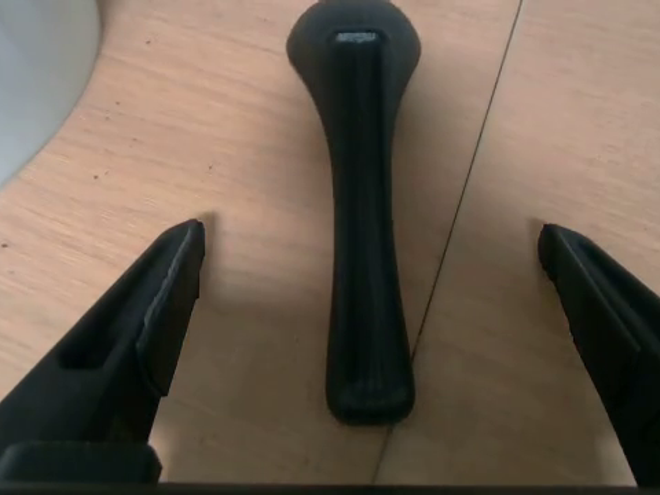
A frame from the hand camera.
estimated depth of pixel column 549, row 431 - 12.8 cm
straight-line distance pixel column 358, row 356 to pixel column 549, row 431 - 6.1 cm
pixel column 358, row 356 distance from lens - 12.7 cm
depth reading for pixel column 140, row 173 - 16.3 cm
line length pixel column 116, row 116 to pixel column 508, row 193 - 14.8 cm
